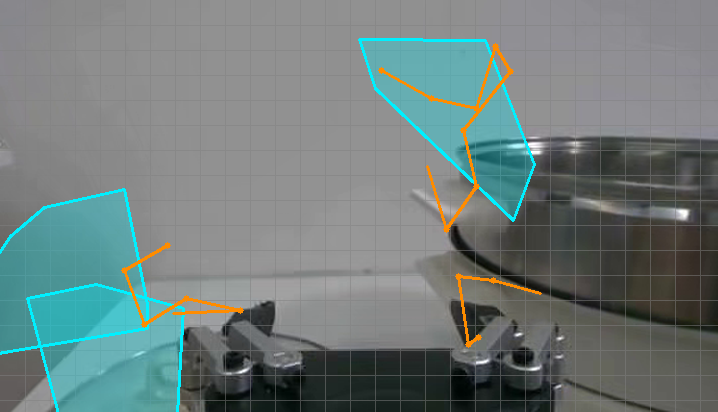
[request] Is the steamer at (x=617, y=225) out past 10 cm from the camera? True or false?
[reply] True.
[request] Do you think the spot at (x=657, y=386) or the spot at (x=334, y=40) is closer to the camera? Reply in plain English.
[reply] The spot at (x=657, y=386) is the nearer one.
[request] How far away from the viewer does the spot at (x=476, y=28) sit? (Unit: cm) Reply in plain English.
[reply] Its depth is about 60.2 cm.
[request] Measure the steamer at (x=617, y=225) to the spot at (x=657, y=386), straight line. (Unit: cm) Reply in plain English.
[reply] About 9.4 cm.
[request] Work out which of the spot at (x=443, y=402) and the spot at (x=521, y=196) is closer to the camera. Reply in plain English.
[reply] That would be the spot at (x=443, y=402).
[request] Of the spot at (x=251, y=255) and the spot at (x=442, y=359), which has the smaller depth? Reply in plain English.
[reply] Looks like the spot at (x=442, y=359).
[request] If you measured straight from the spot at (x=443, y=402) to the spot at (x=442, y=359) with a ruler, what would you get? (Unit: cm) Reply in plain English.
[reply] I get 2.7 cm.
